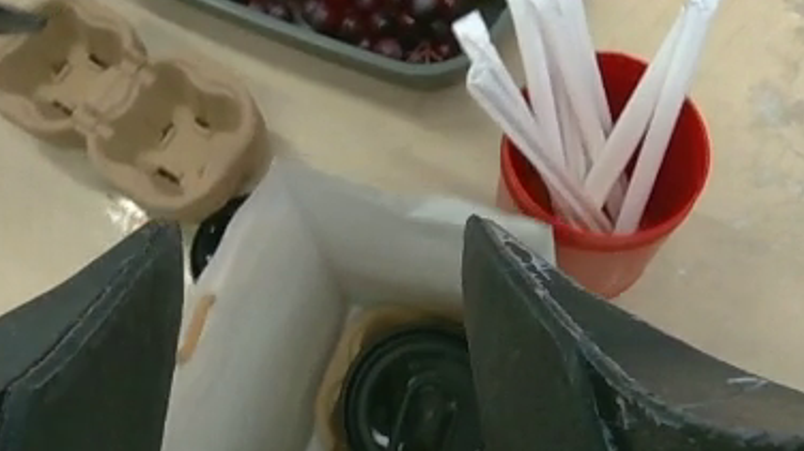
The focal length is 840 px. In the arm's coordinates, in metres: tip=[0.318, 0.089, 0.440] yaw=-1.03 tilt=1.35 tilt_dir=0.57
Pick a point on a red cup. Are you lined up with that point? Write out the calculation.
Red cup: pixel (599, 261)
Going straight down, the gripper lands at: (412, 439)
Offset right in the picture ~ 0.104 m
Offset up in the picture ~ 0.092 m
Picture right, in the arm's axes = (cos(yaw), sin(yaw)) = (cos(-1.03), sin(-1.03)) = (0.515, -0.857)
Picture up, in the arm's axes = (-sin(yaw), cos(yaw)) = (0.857, 0.515)
Move = offset right * picture right + offset up * picture up = 0.104 * (0.515, -0.857) + 0.092 * (0.857, 0.515) = (0.132, -0.042) m
Goal = tip + move = (0.318, 0.089) + (0.132, -0.042) = (0.450, 0.047) m
Distance to move = sqrt(0.132**2 + (-0.042)**2) = 0.139 m
Lined up (within 0.02 m)? 0.139 >= 0.02, so no
